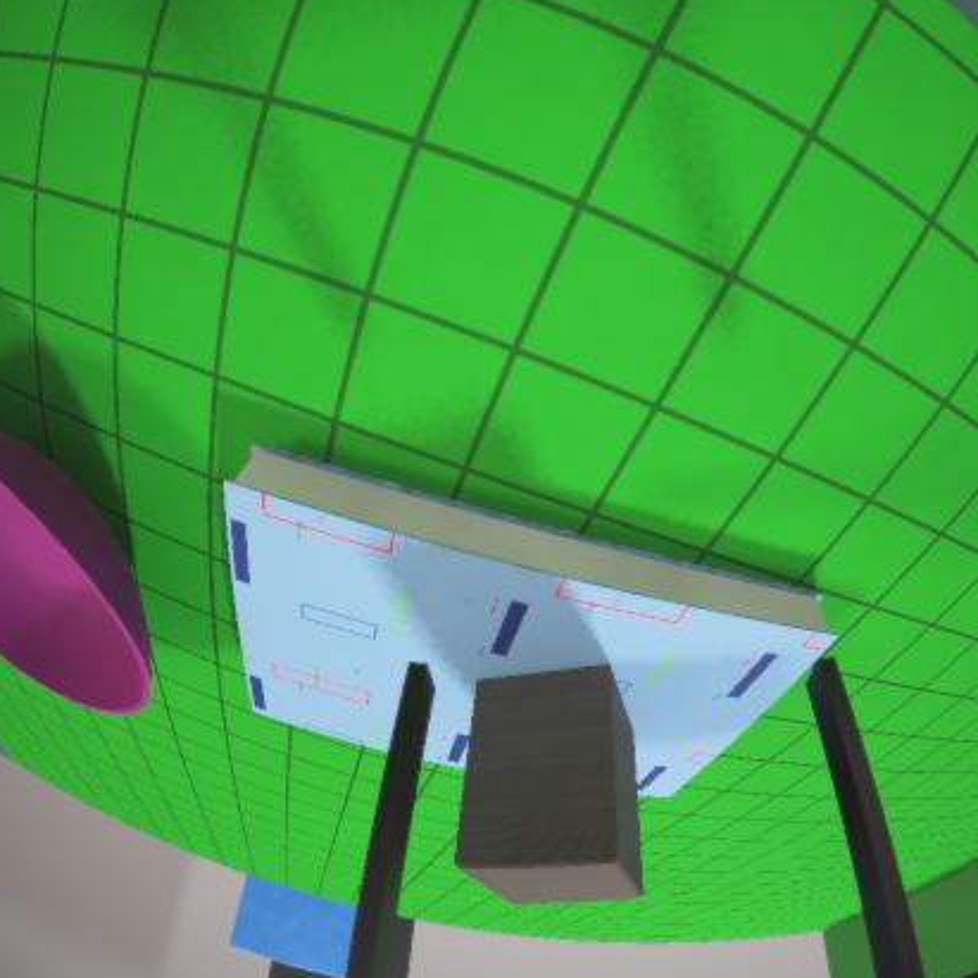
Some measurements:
gripper tip distance to the book	57 millimeters
gripper tip distance to the bowl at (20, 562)	267 millimeters
gripper tip distance to the block	54 millimeters
gripper tip distance to the spot at (593, 462)	60 millimeters
gripper tip distance to the spot at (412, 503)	77 millimeters
